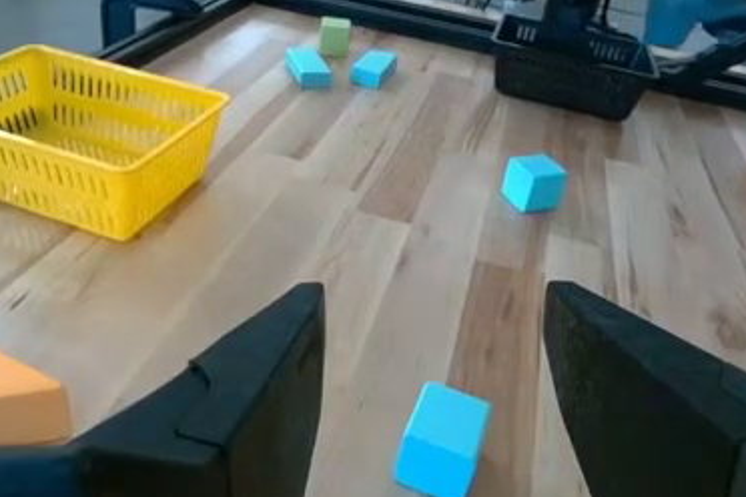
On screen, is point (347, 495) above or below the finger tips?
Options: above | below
below
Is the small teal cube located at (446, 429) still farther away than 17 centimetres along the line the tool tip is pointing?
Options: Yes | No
No
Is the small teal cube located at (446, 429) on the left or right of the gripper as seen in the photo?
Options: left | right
right
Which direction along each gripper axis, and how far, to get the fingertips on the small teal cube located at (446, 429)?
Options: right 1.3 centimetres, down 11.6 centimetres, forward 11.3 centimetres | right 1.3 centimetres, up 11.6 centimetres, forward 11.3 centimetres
right 1.3 centimetres, down 11.6 centimetres, forward 11.3 centimetres
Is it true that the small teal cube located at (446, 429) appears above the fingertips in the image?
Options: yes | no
no
